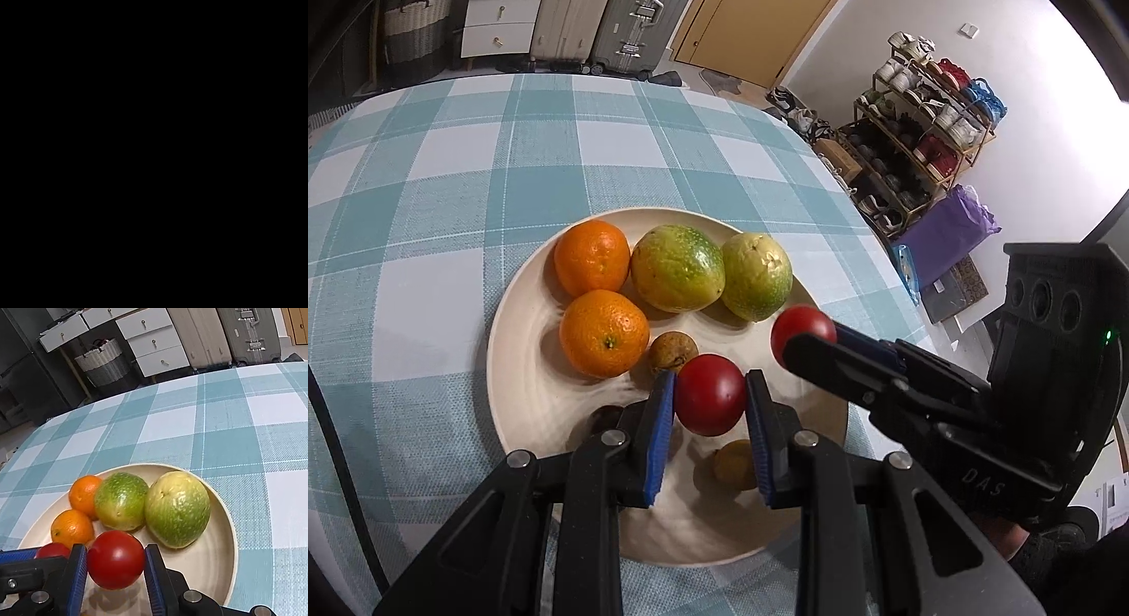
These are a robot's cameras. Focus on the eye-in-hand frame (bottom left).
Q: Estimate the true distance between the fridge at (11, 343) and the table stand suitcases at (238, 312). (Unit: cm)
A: 180.4 centimeters
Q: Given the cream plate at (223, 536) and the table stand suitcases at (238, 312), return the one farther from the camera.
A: The table stand suitcases
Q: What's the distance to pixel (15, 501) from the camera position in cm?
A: 35.1 centimeters
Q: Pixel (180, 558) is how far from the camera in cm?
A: 16.9 centimeters
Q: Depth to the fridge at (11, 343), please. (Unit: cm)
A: 162.4 centimeters
